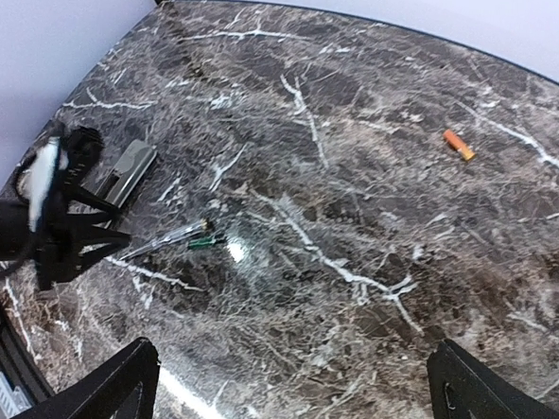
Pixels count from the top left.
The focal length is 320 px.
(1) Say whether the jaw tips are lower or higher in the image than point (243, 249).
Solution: lower
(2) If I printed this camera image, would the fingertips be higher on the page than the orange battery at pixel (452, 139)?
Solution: no
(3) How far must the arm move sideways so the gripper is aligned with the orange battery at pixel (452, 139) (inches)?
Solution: right 7.0 inches
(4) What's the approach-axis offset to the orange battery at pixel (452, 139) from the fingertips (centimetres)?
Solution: about 26.7 centimetres
